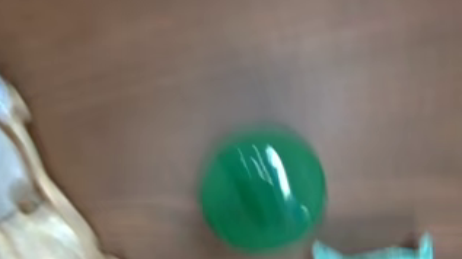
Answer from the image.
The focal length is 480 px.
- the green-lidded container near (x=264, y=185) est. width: 6 cm
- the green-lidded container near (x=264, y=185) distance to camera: 24 cm
